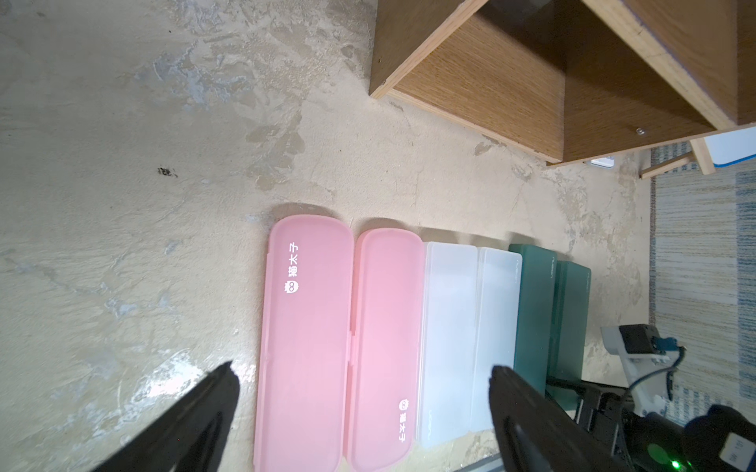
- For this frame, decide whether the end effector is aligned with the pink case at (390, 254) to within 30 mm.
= no
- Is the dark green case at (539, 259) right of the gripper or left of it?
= right
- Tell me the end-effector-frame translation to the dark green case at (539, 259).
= 236 mm to the right; 110 mm down; 245 mm forward
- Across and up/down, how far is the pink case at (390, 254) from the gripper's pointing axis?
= 22 mm to the right; 51 mm down
